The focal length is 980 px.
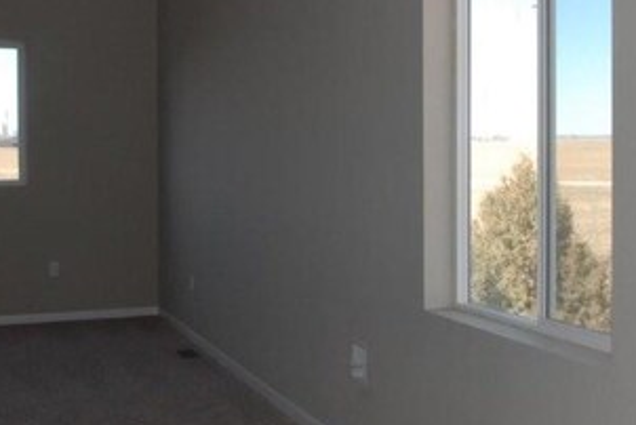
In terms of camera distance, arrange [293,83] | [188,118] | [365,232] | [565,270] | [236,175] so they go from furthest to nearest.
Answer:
[188,118]
[236,175]
[293,83]
[365,232]
[565,270]

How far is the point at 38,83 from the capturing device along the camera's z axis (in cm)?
765

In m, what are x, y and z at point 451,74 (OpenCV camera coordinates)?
(0.48, -0.49, 3.46)

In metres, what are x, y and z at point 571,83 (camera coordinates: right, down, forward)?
(0.77, -0.39, 2.91)

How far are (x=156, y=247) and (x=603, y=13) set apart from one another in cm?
565

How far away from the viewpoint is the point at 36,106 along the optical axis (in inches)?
302

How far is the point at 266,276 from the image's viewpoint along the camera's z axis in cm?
529

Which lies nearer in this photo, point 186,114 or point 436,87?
point 436,87

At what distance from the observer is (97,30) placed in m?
7.74

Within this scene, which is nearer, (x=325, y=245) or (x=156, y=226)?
(x=325, y=245)

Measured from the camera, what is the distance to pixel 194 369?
19.7 feet

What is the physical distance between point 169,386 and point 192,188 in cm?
167

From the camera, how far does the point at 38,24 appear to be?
7611 millimetres

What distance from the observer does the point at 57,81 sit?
25.3ft

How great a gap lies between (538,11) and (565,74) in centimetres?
24

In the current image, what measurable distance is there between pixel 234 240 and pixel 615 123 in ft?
12.1

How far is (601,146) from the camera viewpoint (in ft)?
9.06

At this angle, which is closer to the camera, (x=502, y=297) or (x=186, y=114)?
(x=502, y=297)

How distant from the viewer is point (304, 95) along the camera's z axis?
15.1 ft

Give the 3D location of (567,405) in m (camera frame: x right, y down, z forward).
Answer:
(0.69, 0.54, 2.70)

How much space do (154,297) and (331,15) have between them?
4229 millimetres

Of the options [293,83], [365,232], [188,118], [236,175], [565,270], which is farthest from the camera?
[188,118]

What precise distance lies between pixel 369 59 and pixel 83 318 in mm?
4575
